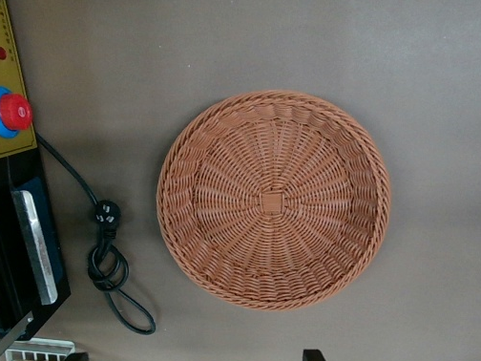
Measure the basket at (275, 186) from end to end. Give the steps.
Physical size ~ 29.3 cm
Endpoints: (157, 200), (389, 200)
Size in the image = 389 - 157 = 232 px
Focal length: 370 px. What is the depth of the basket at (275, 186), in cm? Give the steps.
Distance from the camera = focal length * physical size / size in the image = 370 * 29.3 / 232 = 46.7 cm
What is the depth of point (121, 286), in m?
0.561
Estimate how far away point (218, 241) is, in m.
0.533
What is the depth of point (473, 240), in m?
0.532
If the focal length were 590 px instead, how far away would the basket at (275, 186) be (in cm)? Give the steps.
Distance from the camera = focal length * physical size / size in the image = 590 * 29.3 / 232 = 74.5 cm
